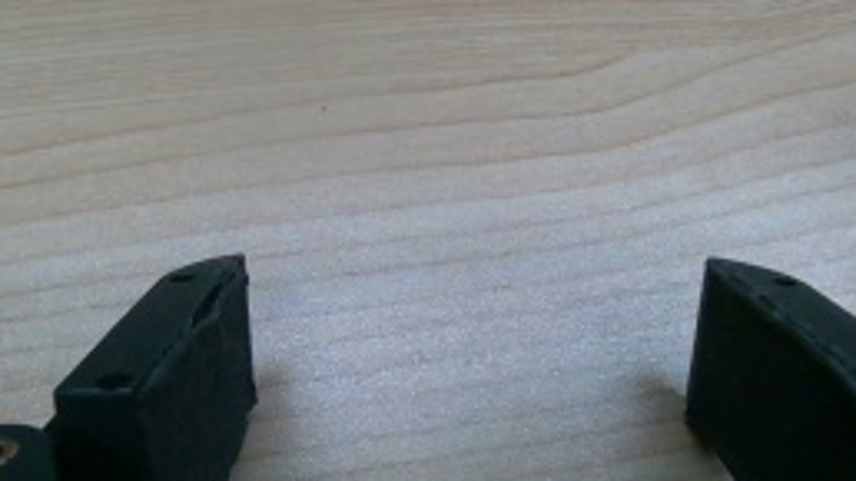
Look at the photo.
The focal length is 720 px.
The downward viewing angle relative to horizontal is 59°.
